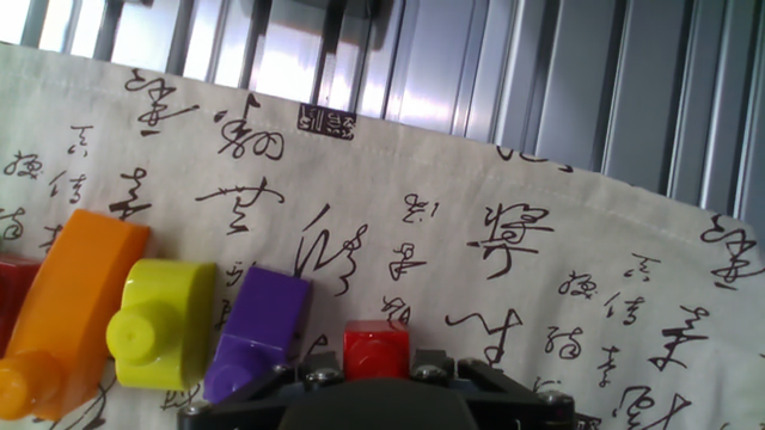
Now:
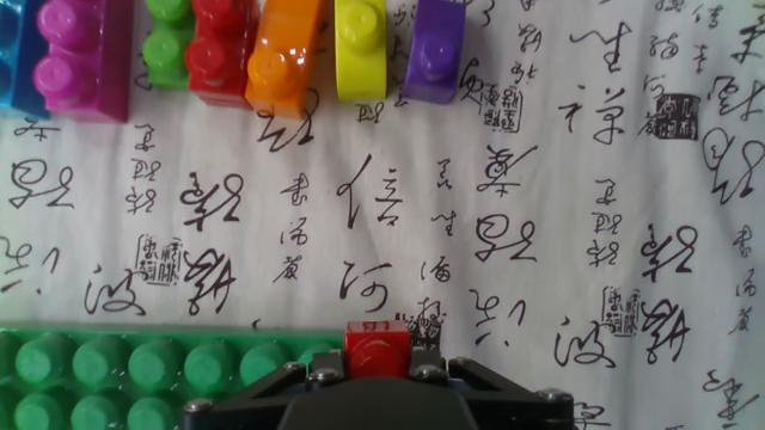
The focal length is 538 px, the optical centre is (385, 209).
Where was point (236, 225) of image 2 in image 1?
out of view
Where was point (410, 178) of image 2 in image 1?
out of view
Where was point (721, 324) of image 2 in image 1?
out of view
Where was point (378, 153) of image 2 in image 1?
out of view
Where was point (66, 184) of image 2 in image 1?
out of view
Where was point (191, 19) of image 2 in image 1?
out of view
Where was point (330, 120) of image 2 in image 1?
[128, 401]
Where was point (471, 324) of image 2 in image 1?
out of view
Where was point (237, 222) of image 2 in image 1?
out of view
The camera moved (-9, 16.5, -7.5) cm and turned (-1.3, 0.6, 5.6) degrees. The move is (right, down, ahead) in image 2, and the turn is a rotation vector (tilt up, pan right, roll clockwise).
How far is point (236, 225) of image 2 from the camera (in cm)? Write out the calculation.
Match in image 1: out of view, so can't triangulate
Estimated depth ≈ 34.9 cm
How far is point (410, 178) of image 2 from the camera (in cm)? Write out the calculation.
Match in image 1: out of view, so can't triangulate
Estimated depth ≈ 35.5 cm
